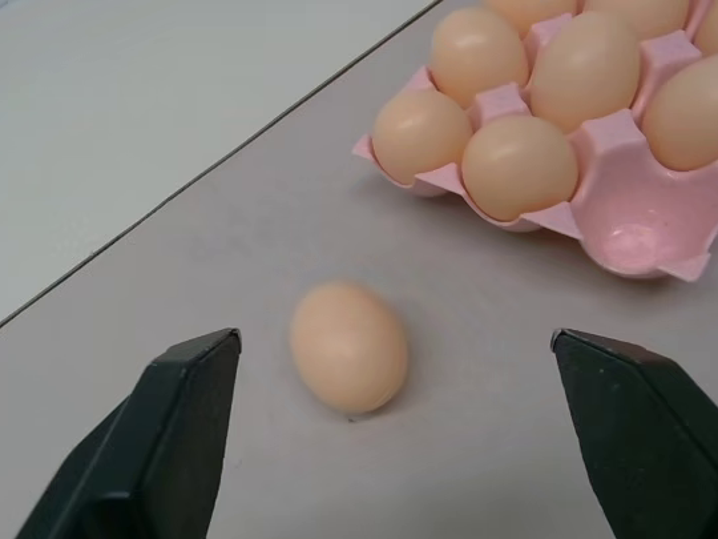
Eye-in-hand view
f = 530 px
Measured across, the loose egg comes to 45 mm.
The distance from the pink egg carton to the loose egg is 117 mm.
